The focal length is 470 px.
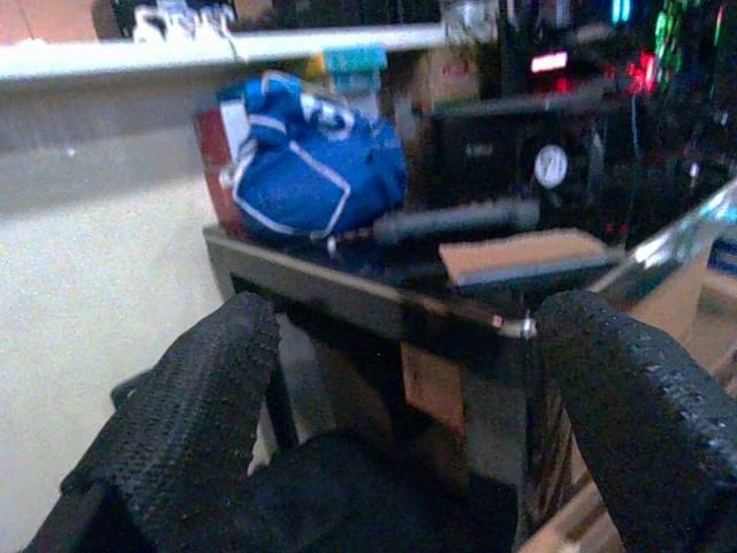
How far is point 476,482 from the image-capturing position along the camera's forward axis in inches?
20.09

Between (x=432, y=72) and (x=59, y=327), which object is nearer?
(x=59, y=327)

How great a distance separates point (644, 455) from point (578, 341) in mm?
23

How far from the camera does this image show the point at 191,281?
0.94m

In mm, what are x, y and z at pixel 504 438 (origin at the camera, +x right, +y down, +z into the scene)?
(128, 155, 445)

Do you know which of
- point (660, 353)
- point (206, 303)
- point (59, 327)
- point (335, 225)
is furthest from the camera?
point (206, 303)

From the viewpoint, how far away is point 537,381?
407 mm

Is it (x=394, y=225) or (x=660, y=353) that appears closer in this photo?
(x=660, y=353)

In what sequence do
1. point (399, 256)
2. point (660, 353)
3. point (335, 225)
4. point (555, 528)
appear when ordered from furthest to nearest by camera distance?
point (335, 225) > point (399, 256) > point (555, 528) > point (660, 353)

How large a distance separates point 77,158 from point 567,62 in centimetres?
88.4

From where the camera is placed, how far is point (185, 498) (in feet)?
0.20

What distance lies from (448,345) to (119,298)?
2.225ft

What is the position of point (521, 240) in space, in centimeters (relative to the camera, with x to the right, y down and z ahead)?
(16.9, -3.9, 52.3)

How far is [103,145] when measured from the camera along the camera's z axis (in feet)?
2.65

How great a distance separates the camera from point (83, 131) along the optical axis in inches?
31.05

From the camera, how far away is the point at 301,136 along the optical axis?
2.489 feet

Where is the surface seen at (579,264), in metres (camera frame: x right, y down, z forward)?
(0.201, -0.010, 0.447)

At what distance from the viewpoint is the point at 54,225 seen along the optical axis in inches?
30.82

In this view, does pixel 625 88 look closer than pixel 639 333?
No

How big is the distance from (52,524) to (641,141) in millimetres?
889

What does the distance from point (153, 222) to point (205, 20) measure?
19.51 inches

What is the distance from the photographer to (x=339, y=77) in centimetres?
83.7

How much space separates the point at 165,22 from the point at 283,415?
873 millimetres
